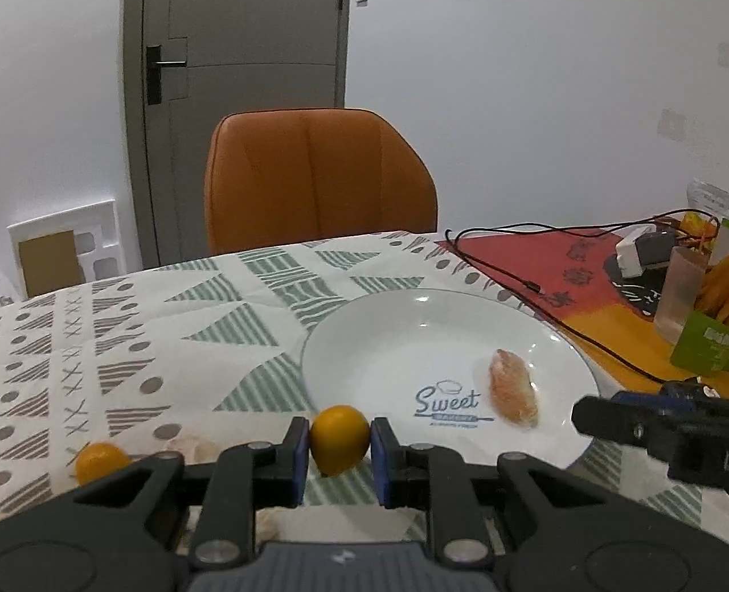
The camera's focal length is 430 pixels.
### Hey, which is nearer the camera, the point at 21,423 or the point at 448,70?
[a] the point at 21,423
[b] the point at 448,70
[a]

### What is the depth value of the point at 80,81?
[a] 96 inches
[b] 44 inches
[b]

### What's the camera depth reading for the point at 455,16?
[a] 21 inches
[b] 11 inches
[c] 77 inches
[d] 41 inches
[d]

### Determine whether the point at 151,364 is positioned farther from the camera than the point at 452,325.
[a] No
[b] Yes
[a]

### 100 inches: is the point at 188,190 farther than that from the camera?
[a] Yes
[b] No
[b]

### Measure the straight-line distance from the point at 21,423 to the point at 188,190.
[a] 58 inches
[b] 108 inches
[a]

